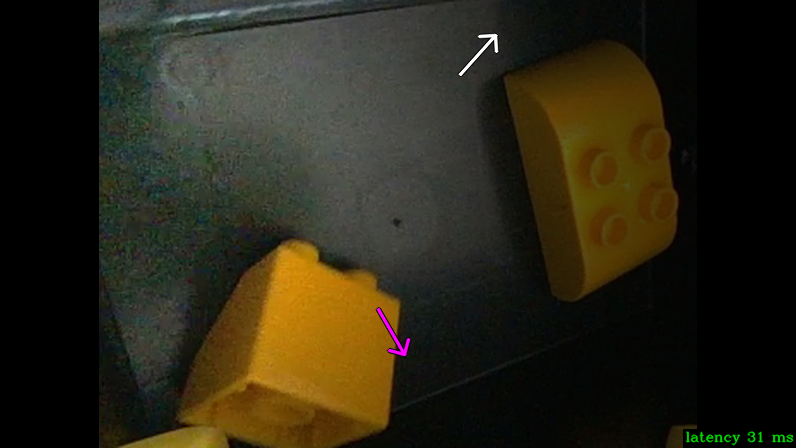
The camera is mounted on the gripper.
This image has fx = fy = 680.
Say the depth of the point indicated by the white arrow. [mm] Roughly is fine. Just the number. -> 160
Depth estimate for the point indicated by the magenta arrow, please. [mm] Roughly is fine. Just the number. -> 170
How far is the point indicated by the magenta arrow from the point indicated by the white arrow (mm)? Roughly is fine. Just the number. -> 82
